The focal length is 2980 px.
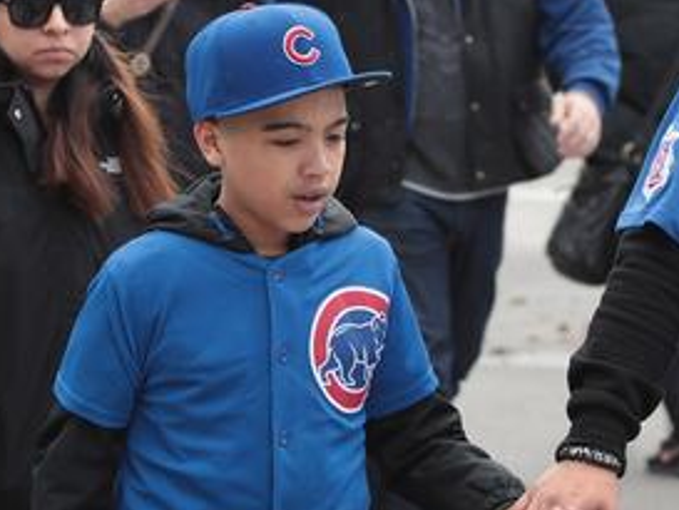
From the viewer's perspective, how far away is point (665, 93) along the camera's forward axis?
878 centimetres

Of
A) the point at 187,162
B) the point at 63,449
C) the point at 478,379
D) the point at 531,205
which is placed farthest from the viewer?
the point at 531,205

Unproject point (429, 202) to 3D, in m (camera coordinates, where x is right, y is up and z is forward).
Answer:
(0.22, 0.13, 7.35)

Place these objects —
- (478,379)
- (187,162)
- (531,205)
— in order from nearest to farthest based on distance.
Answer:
(187,162), (478,379), (531,205)

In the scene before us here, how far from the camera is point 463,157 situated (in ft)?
24.2

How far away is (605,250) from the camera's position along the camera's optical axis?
27.6ft

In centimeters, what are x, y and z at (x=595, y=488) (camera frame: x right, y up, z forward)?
(35, -32, 408)

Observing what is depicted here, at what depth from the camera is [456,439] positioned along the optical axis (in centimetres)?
431

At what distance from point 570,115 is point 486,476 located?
3.14m

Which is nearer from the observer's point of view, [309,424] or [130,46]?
[309,424]

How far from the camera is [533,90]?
7.56 meters

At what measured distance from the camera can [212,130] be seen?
416 cm

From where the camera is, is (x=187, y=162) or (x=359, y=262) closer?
(x=359, y=262)

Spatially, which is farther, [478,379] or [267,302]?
[478,379]

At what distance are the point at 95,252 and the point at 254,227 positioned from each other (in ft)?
3.10

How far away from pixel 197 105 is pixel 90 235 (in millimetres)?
933

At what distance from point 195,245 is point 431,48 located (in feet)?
10.9

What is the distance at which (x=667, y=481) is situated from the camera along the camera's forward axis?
9110mm

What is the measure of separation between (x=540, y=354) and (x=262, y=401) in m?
7.71

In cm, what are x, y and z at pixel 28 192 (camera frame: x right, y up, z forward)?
(-52, 10, 501)

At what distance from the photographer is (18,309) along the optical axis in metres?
4.93

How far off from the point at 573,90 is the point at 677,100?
315 cm

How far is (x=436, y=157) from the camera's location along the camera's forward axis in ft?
24.1
